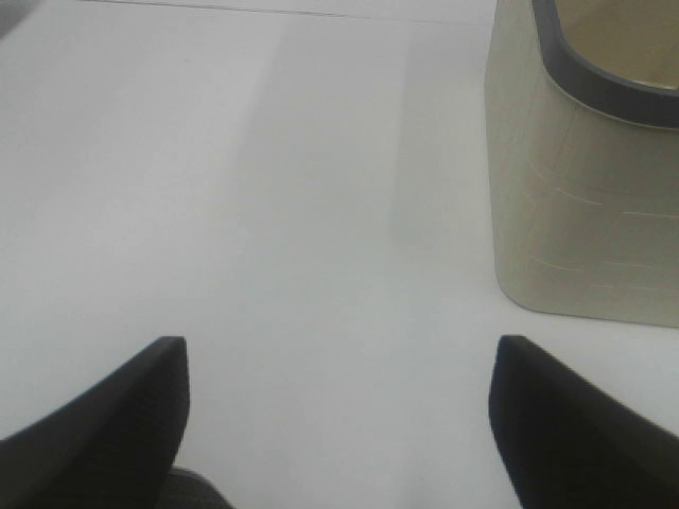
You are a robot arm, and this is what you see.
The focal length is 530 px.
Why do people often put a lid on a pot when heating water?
A lid traps heat and steam, so the water boils faster.

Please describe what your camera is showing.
Two dark gripper fingers are spread apart over a plain, pale surface, with part of a beige container with a dark rim at the upper right.

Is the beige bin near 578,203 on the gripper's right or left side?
Right

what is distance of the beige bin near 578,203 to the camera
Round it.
Roughly 30 centimeters

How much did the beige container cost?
I can't tell its price from the photo.

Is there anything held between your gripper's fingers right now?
No, the gripper's fingers are open with nothing between them.

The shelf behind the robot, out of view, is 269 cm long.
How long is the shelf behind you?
The shelf is 269 cm long.

